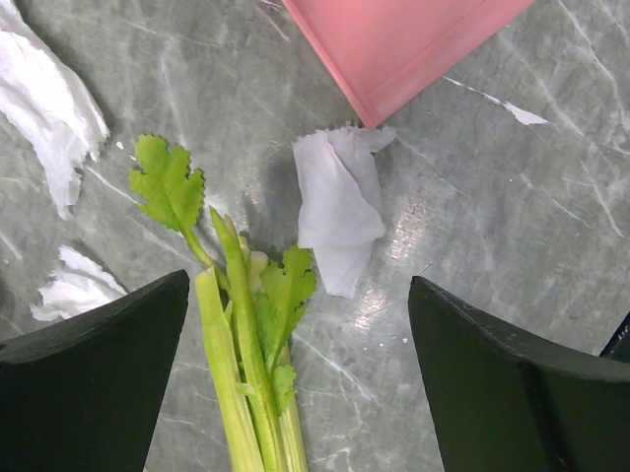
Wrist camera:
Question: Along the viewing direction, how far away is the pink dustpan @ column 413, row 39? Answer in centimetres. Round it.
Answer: The range from the camera to the pink dustpan @ column 413, row 39 is 20 centimetres.

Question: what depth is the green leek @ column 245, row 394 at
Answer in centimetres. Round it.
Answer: The z-distance from the camera to the green leek @ column 245, row 394 is 22 centimetres.

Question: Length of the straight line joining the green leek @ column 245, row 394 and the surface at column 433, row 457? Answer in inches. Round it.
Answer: In the real scene, the green leek @ column 245, row 394 and the surface at column 433, row 457 are separated by 6 inches, point to point.

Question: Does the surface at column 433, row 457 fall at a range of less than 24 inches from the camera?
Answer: Yes.

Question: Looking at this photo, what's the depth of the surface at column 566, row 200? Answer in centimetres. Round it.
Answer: Along the camera's viewing axis, the surface at column 566, row 200 is 22 centimetres out.

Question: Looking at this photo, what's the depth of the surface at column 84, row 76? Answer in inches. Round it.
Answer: Looking through the camera, the surface at column 84, row 76 is about 8 inches away.

